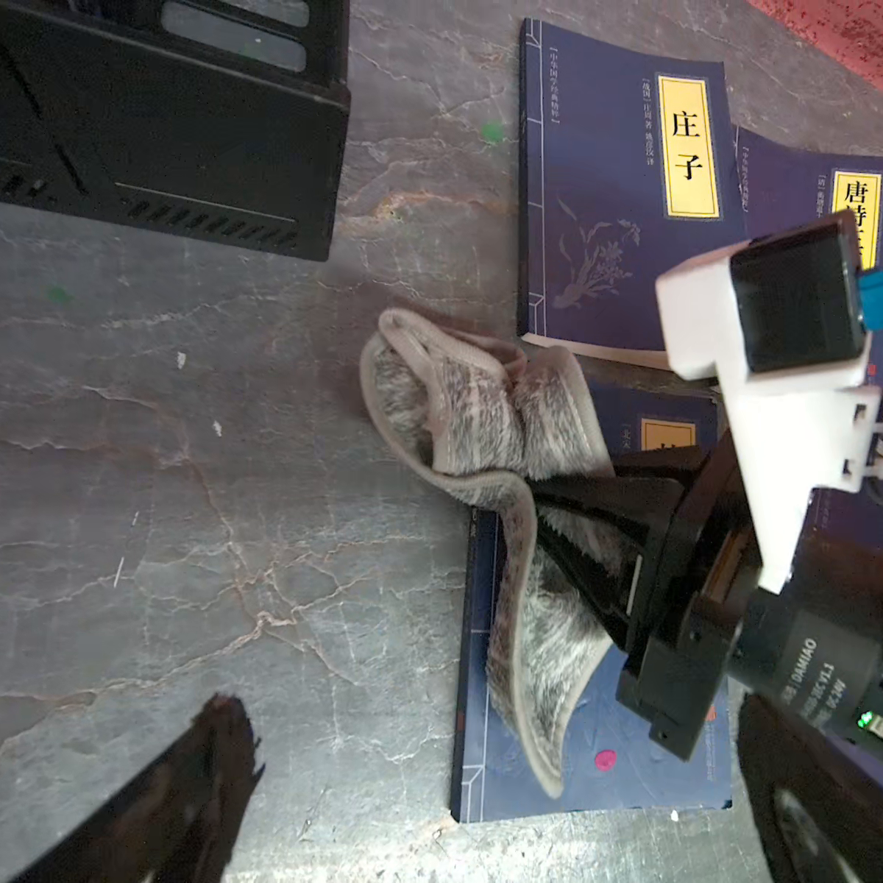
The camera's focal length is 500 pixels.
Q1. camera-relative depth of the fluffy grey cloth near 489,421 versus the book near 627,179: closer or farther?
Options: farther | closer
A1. closer

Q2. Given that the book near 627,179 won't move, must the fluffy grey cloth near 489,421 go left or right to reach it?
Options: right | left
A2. right

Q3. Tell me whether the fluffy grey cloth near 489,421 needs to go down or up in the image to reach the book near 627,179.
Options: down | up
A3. up

